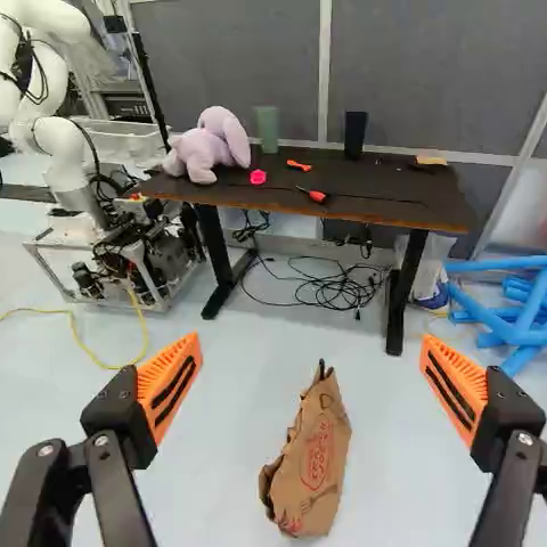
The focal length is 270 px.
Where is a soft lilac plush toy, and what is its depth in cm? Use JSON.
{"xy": [218, 141], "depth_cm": 86.4}
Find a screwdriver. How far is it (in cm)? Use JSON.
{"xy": [317, 196], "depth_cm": 81.5}
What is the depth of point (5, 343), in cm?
116.3
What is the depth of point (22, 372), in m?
1.06
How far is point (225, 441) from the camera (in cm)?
89.3
